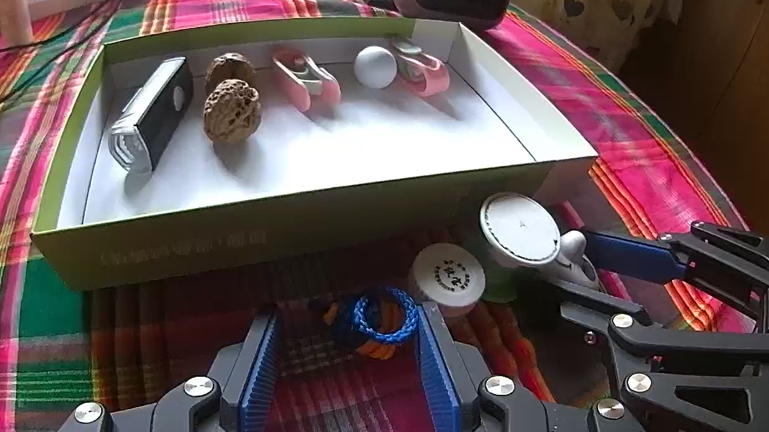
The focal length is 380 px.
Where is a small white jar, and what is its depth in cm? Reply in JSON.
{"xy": [446, 281], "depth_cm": 12.6}
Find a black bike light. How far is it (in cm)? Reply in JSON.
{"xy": [152, 120], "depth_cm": 15.6}
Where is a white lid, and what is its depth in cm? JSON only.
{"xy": [519, 228], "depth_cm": 13.0}
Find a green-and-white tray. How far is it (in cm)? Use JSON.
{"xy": [285, 221], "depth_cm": 12.4}
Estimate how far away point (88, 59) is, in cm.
22.8
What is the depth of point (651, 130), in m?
0.281
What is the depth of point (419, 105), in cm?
22.4
